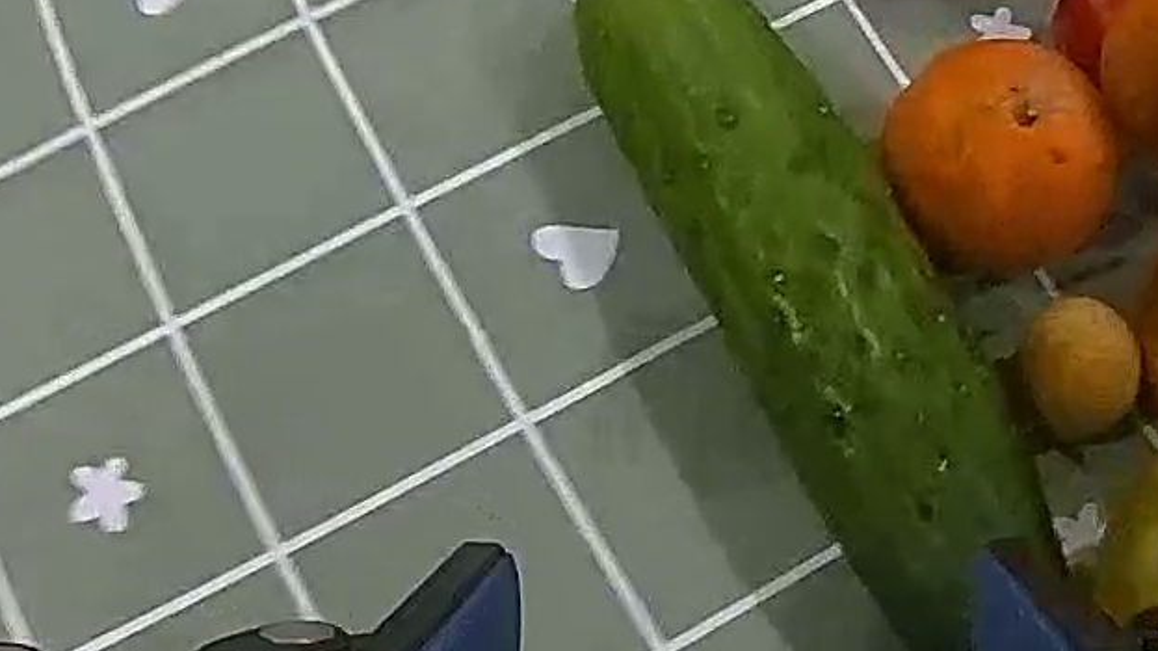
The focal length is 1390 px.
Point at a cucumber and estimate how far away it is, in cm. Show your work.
Pixel: (876, 389)
Edges: (728, 350), (918, 247)
Span in the image = sqrt((918 - 728)^2 + (350 - 247)^2) = 216 px
Physical span: about 3.4 cm
Depth = focal length * physical span / span in the image = 1390 * 3.4 / 216 = 21.9 cm
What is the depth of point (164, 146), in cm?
23.7
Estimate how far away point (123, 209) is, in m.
0.23
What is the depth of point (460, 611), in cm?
11.8
